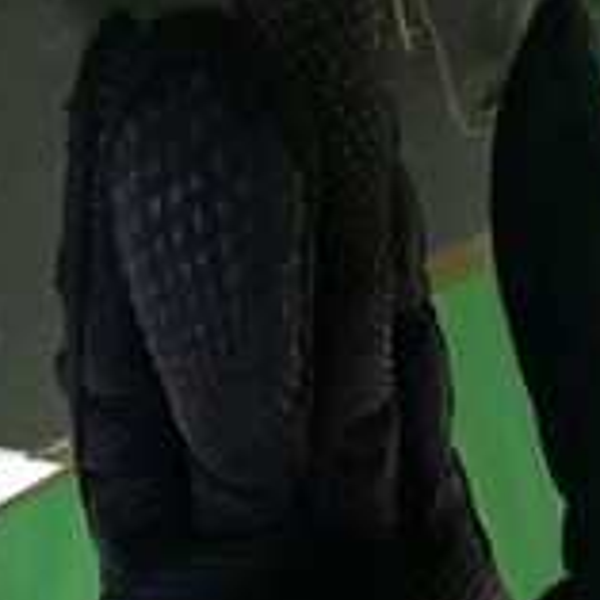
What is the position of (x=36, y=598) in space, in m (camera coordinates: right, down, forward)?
(-0.761, 0.484, 1.218)

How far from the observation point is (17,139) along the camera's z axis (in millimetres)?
121

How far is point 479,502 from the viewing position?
1.26 meters

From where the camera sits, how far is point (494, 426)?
4.262 ft

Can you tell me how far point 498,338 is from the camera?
52.82 inches

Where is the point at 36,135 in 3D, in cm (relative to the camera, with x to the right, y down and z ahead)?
(-7.6, -2.7, 12.2)

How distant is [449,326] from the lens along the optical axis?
4.385 feet

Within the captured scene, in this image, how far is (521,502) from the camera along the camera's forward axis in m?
1.27

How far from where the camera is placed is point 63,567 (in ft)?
4.05

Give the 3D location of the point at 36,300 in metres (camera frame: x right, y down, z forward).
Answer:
(-0.113, 0.000, 0.180)

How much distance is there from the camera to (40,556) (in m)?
1.24

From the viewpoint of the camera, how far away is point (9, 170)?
127 mm
